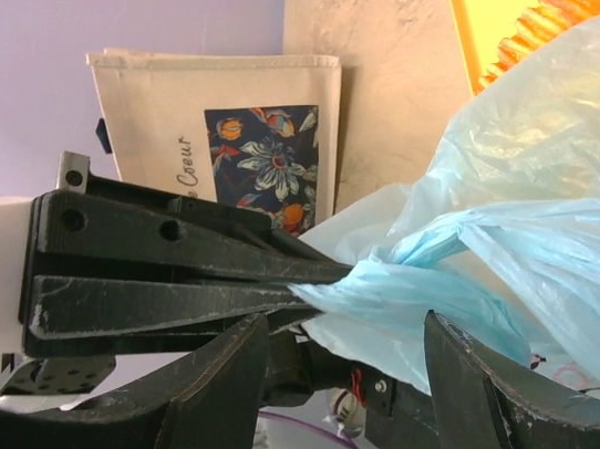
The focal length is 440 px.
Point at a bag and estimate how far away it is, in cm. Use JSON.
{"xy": [237, 132], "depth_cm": 49.4}
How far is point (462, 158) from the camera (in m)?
0.242
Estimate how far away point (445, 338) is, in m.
0.120
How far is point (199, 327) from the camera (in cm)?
19.0
